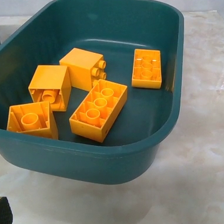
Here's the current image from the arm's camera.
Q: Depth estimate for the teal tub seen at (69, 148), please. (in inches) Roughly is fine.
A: 5 inches or so.
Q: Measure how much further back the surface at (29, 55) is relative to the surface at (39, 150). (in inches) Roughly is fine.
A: Looks like 4 inches.
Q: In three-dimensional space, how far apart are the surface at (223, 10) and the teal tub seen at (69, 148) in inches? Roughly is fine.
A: My estimate is 17 inches.
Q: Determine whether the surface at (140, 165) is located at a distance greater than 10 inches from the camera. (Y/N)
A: N
